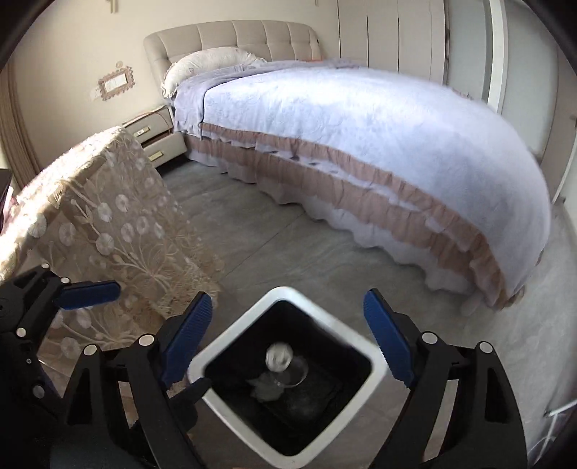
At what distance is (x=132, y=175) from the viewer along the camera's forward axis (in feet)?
0.873

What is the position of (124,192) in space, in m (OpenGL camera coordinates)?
(-0.207, 0.057, -0.221)

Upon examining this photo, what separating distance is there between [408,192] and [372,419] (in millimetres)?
550

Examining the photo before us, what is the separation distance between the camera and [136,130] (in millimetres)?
998

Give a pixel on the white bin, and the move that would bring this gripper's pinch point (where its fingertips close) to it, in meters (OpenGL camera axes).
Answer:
(231, 346), offset (-0.082, -0.118, -0.152)

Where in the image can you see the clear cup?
(293, 373)

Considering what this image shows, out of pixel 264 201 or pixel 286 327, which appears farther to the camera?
pixel 264 201

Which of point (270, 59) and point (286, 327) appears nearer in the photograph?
point (286, 327)

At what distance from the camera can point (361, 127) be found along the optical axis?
0.469 m

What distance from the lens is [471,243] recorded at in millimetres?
386

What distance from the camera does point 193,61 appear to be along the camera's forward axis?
1.031m

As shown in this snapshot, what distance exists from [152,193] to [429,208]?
590 mm

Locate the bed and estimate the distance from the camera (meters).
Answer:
(361, 134), 0.478 meters

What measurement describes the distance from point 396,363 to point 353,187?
0.579 m

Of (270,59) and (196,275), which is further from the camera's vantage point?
(270,59)

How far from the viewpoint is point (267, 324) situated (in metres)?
0.333

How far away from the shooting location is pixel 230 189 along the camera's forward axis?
1047 mm

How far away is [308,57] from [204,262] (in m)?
2.433

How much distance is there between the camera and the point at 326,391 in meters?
0.411

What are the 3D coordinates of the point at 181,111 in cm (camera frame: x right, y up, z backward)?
(-60.5, 72.0, -101.1)
